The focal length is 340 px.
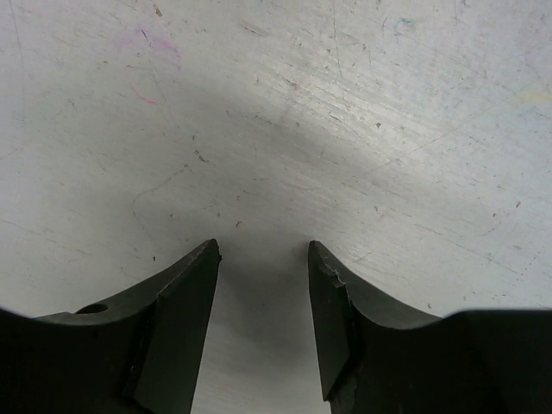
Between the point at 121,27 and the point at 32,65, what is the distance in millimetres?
40

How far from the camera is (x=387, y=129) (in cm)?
13.6

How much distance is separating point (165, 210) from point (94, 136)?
42mm

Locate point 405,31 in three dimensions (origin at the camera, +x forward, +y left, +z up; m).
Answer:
(0.127, -0.049, 0.068)

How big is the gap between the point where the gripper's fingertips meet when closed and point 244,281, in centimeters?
1.7

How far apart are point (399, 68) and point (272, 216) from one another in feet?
0.254

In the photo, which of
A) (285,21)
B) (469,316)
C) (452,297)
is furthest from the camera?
(452,297)

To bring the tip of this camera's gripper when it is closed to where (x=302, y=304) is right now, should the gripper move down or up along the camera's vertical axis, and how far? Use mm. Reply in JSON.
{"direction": "down", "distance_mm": 26}

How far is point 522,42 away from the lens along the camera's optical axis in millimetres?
127

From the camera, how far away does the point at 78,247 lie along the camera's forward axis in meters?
0.150

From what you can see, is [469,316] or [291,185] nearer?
[469,316]

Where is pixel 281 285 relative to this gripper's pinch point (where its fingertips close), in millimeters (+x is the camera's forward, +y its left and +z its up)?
(3, -9, -16)

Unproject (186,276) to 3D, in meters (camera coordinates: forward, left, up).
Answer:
(0.100, 0.027, -0.019)

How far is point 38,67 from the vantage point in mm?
133

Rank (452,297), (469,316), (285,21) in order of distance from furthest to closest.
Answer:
(452,297) > (285,21) > (469,316)

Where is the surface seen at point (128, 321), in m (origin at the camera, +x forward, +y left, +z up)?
(0.062, 0.027, -0.020)

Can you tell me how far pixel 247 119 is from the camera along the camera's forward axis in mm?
136

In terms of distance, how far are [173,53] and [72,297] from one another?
0.119 meters

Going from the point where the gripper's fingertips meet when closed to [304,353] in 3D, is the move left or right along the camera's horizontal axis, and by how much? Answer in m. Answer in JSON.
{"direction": "right", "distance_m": 0.020}

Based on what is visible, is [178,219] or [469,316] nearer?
[469,316]

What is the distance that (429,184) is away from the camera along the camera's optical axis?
0.140 m

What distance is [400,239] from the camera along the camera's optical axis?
14.6cm

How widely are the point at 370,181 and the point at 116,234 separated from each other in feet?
0.368

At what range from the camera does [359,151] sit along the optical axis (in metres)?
0.138

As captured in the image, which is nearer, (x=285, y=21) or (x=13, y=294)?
(x=285, y=21)

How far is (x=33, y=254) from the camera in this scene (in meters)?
0.152

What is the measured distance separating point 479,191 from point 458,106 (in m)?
0.037
